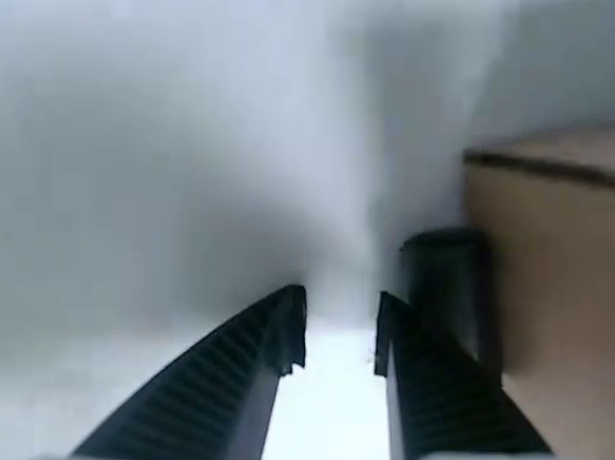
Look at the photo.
* **est. distance the cardboard box at x=569, y=256 to the point at x=457, y=136:** 3.4 cm.
* **lens-to-cardboard box at x=569, y=256 distance:** 10.0 cm.
* **lens-to-point at x=551, y=232 distance:** 10.3 cm.
* **the dark sleeve at x=441, y=287 depth from viewpoint:** 11.8 cm.
